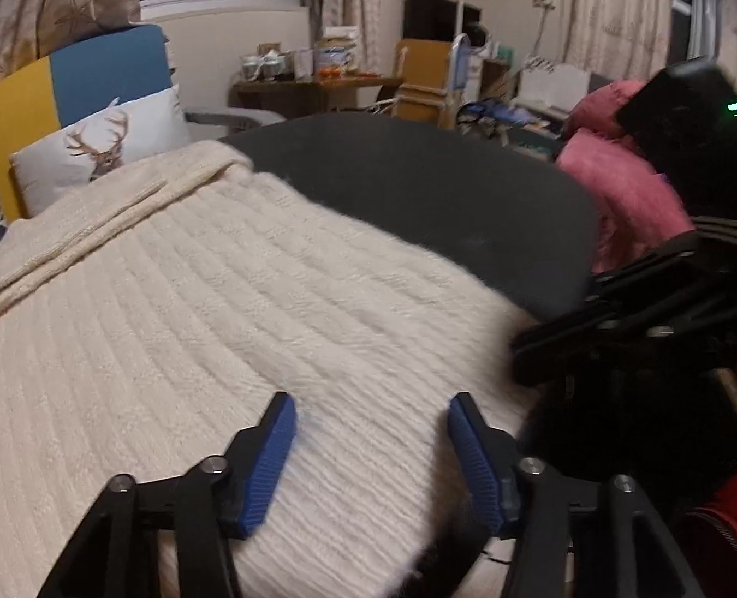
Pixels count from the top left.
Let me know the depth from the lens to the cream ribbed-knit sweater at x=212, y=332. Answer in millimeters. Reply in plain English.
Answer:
The z-distance from the camera to the cream ribbed-knit sweater at x=212, y=332 is 154 millimeters.
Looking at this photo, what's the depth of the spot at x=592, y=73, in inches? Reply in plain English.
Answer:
Relative to the camera, the spot at x=592, y=73 sits at a depth of 64.1 inches.
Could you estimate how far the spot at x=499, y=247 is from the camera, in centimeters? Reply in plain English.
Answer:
The depth of the spot at x=499, y=247 is 23.6 centimeters.
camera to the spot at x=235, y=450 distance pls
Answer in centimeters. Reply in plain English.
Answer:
The depth of the spot at x=235, y=450 is 8.3 centimeters.
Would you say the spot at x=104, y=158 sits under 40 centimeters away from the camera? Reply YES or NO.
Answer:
NO.
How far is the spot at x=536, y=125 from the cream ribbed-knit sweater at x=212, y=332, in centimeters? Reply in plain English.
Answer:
The direct distance between the spot at x=536, y=125 and the cream ribbed-knit sweater at x=212, y=332 works out to 267.5 centimeters.
